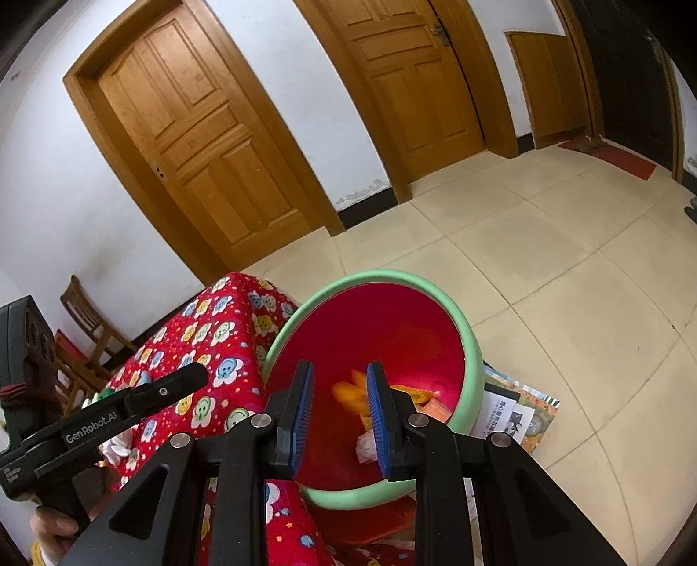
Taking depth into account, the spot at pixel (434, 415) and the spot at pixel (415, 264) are 0.848 m apart.
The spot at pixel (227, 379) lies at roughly 0.245 m from the camera.
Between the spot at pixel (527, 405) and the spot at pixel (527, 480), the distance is 0.392 m.
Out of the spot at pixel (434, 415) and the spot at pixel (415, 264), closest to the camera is the spot at pixel (434, 415).
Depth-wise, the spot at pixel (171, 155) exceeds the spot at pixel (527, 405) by 0.961 m.
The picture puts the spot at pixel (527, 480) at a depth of 0.045 m.
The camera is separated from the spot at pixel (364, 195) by 1.507 m.
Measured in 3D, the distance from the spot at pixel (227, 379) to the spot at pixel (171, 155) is 1.687 m.
